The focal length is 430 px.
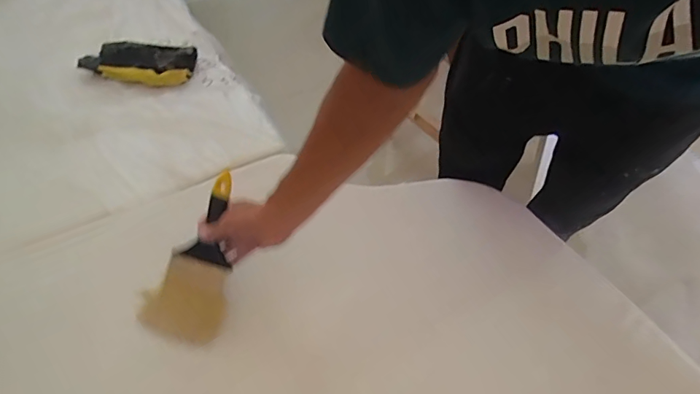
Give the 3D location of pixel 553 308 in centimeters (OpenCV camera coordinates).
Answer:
(37.5, 20.6, 79.3)

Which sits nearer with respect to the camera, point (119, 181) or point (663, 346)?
point (663, 346)

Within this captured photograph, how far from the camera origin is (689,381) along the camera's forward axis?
2.154 ft

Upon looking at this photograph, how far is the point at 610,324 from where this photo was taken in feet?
2.440

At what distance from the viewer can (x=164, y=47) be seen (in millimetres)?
1029

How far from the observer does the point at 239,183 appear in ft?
2.795

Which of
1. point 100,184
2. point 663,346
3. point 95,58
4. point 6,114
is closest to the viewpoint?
point 663,346

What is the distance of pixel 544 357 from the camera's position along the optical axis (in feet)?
2.483

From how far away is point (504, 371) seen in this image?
76.3cm

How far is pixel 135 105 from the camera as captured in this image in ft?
2.967

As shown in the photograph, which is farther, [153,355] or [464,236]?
[464,236]

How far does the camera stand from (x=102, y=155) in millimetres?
818

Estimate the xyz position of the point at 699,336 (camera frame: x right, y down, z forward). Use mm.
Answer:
(933, 373, 1150)

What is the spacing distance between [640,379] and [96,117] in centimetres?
108.3

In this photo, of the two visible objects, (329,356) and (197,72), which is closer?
(329,356)

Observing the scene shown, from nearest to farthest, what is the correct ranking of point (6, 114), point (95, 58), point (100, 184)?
point (100, 184)
point (6, 114)
point (95, 58)

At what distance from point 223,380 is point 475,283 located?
0.506 m

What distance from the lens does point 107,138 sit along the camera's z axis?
0.839m

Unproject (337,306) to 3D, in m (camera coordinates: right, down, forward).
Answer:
(-0.024, 0.216, 0.855)

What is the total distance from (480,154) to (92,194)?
72.6 cm

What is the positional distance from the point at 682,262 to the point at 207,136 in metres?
1.395

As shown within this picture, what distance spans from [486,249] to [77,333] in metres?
0.756

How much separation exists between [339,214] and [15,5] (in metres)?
1.011
